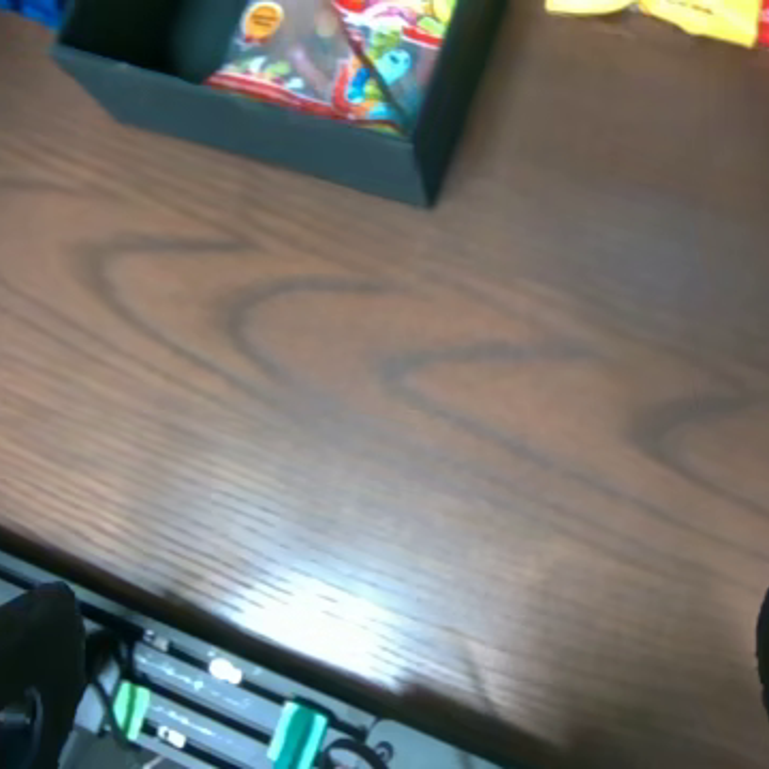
Break down the path from the hand to the box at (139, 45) into its three gripper-frame parts. 16.1 centimeters left; 8.2 centimeters up; 37.4 centimeters forward.
